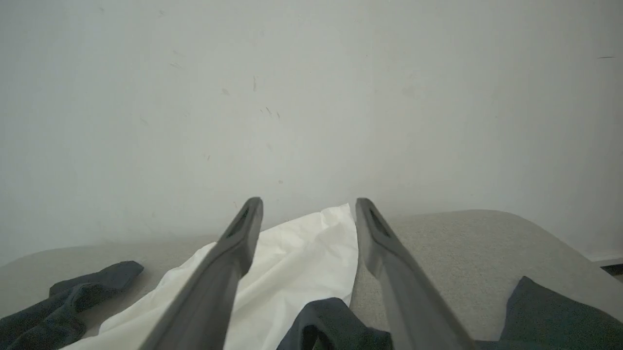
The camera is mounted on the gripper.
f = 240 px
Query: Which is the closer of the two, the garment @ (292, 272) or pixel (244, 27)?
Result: the garment @ (292, 272)
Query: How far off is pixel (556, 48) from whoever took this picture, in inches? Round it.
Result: 16 in
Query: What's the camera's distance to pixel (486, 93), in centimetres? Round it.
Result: 46 cm
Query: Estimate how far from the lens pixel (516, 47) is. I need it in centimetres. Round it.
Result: 42 cm
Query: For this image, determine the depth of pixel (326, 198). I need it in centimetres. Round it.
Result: 57 cm
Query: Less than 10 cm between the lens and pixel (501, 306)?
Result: no
